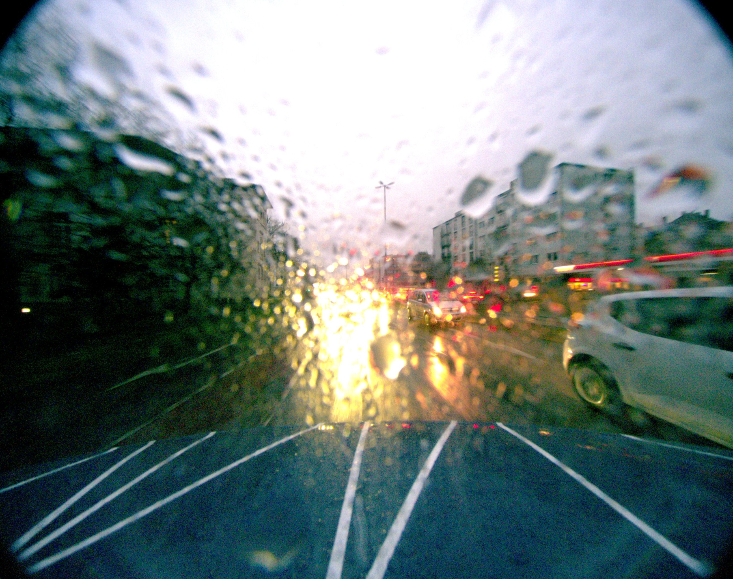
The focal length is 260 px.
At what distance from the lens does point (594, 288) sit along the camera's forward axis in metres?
35.7

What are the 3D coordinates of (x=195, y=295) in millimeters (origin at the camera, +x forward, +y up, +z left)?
(22386, -225, 14964)

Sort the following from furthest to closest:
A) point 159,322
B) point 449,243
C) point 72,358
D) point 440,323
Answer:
point 449,243 > point 159,322 > point 440,323 > point 72,358

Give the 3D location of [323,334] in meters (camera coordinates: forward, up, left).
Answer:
(10.32, -1.69, 1.79)

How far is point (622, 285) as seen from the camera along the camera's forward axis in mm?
38041

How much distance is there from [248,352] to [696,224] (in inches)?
3832

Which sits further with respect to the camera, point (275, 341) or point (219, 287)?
point (219, 287)

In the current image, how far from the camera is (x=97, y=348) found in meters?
7.90

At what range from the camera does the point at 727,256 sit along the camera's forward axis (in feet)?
66.7

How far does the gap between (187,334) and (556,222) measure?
43346mm

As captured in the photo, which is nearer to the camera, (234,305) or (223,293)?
(234,305)

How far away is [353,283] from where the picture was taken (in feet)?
45.1

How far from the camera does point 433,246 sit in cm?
6958

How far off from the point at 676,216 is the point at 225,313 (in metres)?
102

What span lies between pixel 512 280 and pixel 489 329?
2739 centimetres

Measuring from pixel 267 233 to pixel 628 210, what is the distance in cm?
5089

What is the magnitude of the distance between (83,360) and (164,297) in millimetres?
18608

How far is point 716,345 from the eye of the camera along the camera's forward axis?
236cm

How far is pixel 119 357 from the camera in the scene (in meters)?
6.78

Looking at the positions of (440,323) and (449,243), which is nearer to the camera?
(440,323)

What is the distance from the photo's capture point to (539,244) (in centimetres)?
3830

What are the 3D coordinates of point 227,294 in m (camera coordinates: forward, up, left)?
(26.79, -0.22, 14.65)

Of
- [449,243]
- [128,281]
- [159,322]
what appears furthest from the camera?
[449,243]
